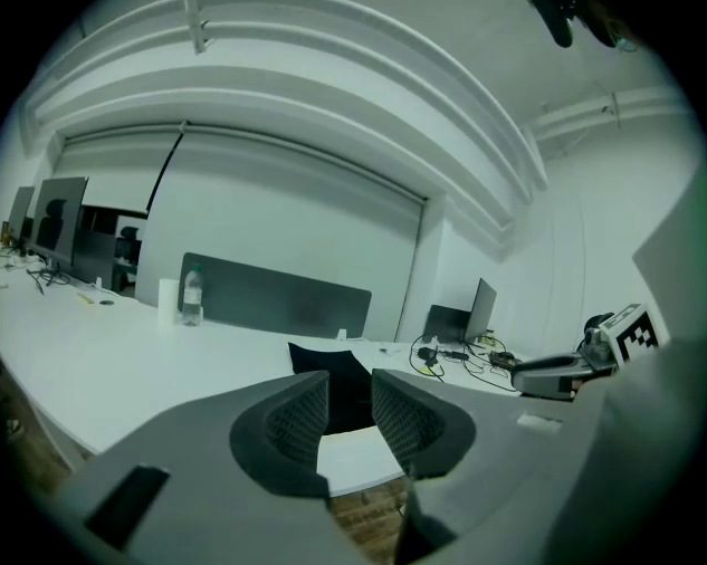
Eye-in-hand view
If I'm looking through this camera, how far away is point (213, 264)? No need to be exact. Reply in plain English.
Approximately 52 cm.
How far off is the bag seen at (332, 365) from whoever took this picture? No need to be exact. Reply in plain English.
47 cm or so.
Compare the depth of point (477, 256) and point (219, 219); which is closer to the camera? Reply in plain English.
It's point (219, 219).
